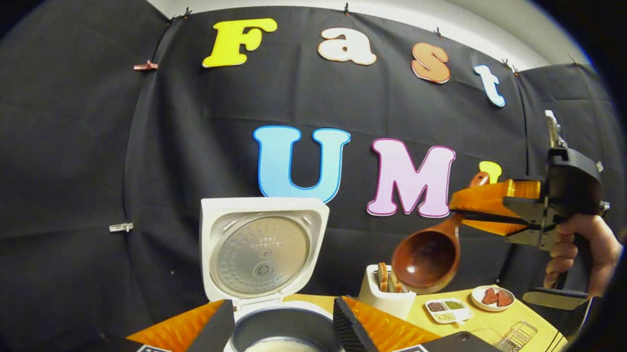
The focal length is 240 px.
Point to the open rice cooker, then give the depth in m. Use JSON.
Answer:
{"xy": [280, 336], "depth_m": 0.395}

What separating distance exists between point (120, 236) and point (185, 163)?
0.433 metres

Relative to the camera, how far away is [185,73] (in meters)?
0.761

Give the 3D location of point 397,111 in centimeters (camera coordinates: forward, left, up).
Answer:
(82.4, -32.9, 28.4)

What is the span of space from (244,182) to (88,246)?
64.5 centimetres

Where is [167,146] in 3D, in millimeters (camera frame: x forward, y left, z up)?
(741, 544, 141)

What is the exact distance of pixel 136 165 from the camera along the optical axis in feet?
2.304

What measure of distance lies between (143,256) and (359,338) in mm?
957

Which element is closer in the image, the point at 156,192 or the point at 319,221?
the point at 319,221

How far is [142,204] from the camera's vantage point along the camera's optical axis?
0.708 meters

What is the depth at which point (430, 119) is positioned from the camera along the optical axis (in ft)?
2.722

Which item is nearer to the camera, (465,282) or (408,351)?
(408,351)

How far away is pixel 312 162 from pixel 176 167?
500 mm

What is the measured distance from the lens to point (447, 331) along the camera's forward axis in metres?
0.439

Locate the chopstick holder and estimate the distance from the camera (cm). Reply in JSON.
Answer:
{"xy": [388, 292], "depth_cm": 51.0}

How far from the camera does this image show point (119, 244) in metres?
0.616

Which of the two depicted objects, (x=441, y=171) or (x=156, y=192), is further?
(x=441, y=171)

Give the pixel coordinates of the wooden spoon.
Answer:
(429,258)

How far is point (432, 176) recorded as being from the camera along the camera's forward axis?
2.678 feet

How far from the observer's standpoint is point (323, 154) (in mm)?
793
